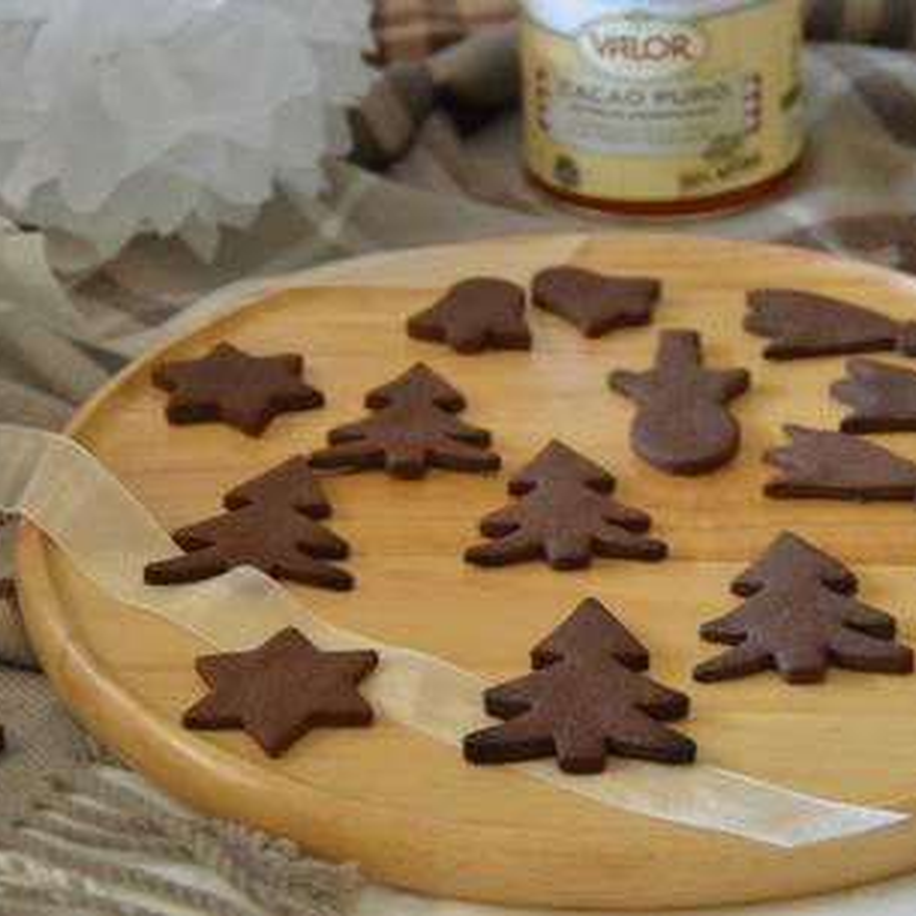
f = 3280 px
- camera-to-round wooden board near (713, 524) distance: 833 millimeters.
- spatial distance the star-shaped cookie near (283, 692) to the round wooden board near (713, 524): 129 millimeters.
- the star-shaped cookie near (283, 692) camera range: 765 millimeters.
